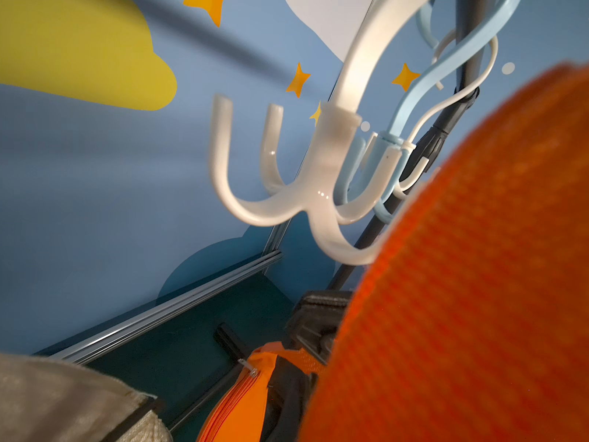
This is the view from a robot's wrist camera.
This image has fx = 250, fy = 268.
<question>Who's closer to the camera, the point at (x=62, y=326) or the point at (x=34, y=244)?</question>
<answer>The point at (x=34, y=244)</answer>
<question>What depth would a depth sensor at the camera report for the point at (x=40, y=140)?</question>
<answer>Around 28.5cm</answer>
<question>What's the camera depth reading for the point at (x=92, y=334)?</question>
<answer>Around 48.7cm</answer>
